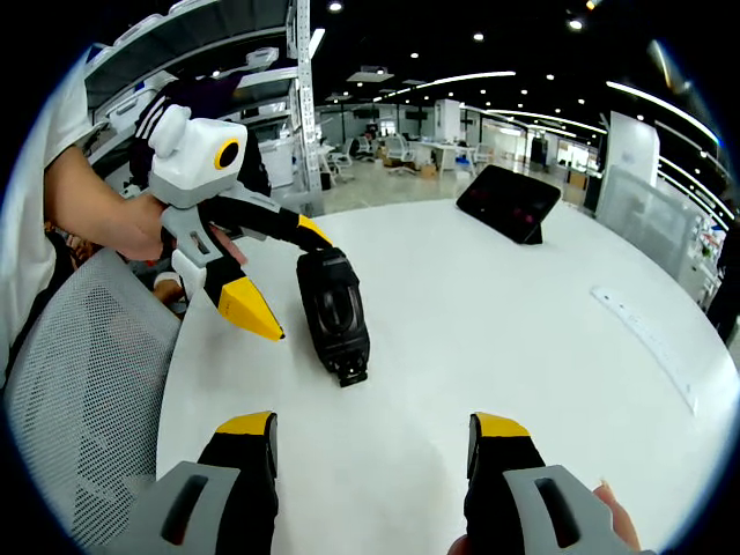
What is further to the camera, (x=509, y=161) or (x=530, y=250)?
(x=509, y=161)

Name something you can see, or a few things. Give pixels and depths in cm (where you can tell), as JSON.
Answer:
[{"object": "tape measure", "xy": [333, 313], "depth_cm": 17.8}, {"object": "grey mesh chair", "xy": [93, 383]}]

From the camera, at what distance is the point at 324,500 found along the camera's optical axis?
117 mm

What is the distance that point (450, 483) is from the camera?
123 millimetres

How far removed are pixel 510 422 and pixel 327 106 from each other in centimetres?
631.9

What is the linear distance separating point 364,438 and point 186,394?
0.593 feet

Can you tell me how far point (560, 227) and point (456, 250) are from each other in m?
0.37

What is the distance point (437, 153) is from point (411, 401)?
4895mm

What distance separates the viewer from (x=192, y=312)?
278mm

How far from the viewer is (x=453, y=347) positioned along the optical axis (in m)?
0.22

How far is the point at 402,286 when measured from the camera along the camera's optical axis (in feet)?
0.98

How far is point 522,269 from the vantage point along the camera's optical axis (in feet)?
1.04

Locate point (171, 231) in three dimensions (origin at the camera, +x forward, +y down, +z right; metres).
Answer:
(0.127, -0.045, -0.144)

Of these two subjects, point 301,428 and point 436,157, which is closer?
point 301,428

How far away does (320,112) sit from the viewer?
450.1cm

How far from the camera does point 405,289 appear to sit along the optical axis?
294 mm

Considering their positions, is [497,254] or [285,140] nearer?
[497,254]

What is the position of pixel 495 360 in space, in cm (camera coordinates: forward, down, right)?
(20.3, 6.1, 11.4)
